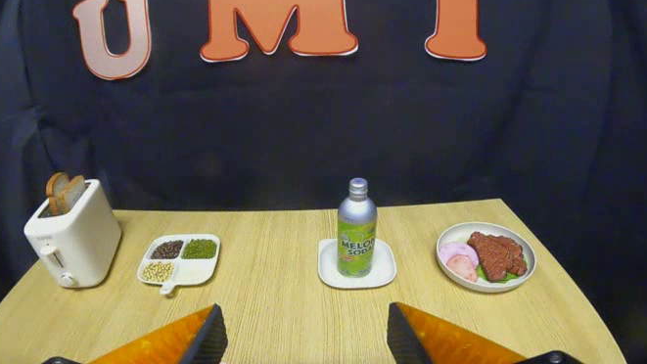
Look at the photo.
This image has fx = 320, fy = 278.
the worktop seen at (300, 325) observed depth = 16.9 inches
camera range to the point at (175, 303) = 17.8 inches
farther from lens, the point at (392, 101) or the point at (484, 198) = the point at (484, 198)
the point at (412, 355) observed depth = 3.9 inches
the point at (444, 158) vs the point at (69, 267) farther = the point at (444, 158)
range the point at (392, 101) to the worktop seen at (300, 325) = 22.0 inches
